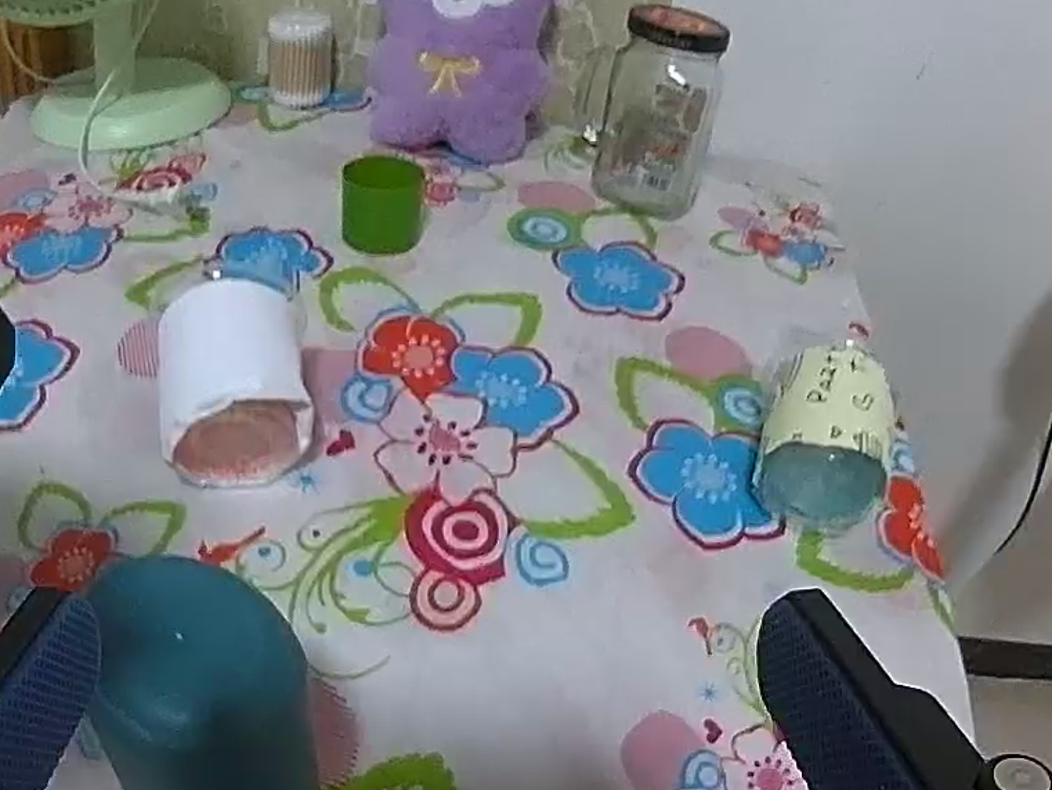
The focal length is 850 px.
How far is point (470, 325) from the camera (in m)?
0.476
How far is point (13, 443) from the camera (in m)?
0.376
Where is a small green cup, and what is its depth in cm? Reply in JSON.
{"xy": [382, 193], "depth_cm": 50.0}
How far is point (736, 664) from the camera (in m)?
0.311
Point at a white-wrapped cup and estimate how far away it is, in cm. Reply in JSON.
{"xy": [237, 418], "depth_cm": 34.2}
